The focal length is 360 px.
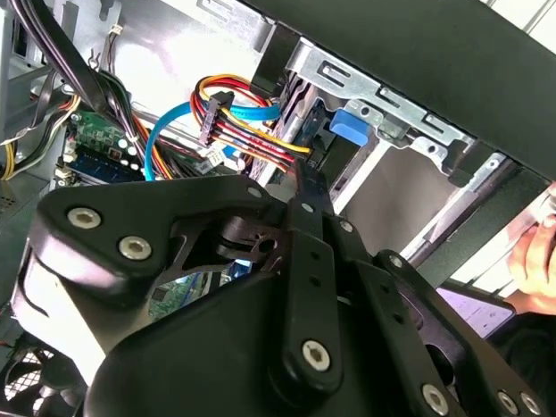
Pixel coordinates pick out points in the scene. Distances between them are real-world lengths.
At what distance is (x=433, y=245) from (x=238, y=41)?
0.415ft

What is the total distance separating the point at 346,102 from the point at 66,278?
0.387 feet

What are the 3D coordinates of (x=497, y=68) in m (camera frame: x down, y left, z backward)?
(-0.049, -0.077, -0.122)

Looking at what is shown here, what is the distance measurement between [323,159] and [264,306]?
99mm

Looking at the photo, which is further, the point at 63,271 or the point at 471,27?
the point at 471,27

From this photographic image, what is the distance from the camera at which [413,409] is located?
2.52 inches

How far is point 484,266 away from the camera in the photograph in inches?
16.06

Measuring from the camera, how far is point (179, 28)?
0.274 meters

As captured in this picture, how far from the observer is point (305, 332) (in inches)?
2.73

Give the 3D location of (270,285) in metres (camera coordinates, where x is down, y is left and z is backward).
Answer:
(0.019, 0.002, -0.089)

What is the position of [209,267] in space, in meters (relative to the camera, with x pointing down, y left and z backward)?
(0.019, 0.022, -0.112)

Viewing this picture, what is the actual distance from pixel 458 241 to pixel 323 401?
0.129 metres

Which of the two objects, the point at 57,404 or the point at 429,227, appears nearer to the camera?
the point at 429,227

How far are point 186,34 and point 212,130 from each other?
159 millimetres

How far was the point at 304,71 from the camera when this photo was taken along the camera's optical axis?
12.9 cm

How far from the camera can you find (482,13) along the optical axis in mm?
113

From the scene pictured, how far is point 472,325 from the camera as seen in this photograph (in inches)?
17.54

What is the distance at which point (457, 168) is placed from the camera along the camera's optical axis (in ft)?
0.494

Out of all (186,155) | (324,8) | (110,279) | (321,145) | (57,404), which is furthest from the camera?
(57,404)

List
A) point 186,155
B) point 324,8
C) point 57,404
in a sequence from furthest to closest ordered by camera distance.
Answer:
1. point 57,404
2. point 186,155
3. point 324,8

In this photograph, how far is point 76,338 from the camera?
2.78 inches

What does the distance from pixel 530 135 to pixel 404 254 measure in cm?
7.5

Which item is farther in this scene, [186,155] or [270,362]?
[186,155]
